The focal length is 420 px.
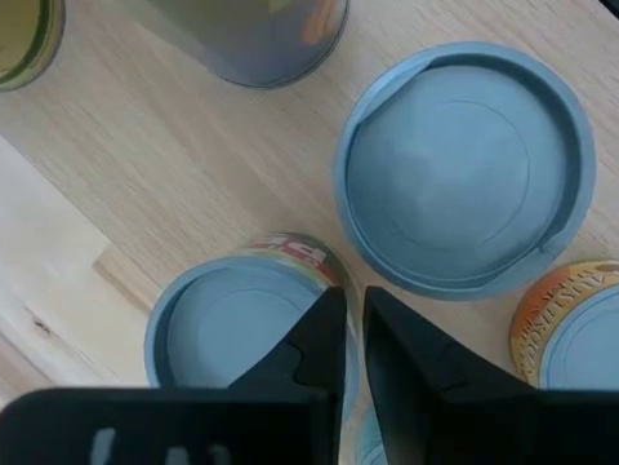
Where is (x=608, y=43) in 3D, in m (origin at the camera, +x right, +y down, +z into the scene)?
(0.104, -0.066, 0.143)

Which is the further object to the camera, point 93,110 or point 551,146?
point 93,110

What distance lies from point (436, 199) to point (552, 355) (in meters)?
0.07

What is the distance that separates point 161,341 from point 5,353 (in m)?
0.20

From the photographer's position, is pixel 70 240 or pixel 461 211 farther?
pixel 70 240

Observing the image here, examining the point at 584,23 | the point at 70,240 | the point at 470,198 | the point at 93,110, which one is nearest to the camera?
the point at 470,198

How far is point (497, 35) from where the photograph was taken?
14.9cm

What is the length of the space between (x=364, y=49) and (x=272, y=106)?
41 mm

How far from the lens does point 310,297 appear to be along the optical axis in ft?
0.38

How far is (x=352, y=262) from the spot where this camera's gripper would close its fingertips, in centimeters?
6.2

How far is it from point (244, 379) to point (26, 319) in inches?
9.84

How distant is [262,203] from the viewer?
17.2 cm

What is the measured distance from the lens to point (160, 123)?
175 mm

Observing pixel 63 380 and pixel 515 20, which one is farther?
pixel 63 380

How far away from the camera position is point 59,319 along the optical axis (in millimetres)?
248

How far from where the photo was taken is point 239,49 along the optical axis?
0.12 metres

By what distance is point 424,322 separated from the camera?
0.08m

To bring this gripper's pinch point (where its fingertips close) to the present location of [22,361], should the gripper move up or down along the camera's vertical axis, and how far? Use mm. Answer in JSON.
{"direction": "down", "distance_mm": 59}

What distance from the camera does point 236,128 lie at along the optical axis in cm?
17.0

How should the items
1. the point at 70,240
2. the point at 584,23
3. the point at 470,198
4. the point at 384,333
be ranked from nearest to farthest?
the point at 384,333 → the point at 470,198 → the point at 584,23 → the point at 70,240

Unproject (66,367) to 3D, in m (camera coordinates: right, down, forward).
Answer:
(-0.147, 0.081, 0.252)

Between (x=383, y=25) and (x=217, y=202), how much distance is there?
3.71 inches

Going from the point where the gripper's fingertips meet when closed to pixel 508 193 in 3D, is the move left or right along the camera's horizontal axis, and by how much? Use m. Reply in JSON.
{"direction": "right", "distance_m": 0.040}

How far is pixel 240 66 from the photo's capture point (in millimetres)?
134

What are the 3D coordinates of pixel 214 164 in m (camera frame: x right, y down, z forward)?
(-0.039, -0.028, 0.173)

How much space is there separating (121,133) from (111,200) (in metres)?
0.03

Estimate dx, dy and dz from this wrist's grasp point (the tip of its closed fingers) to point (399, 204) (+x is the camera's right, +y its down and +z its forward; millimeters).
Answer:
(12, -27, 4)
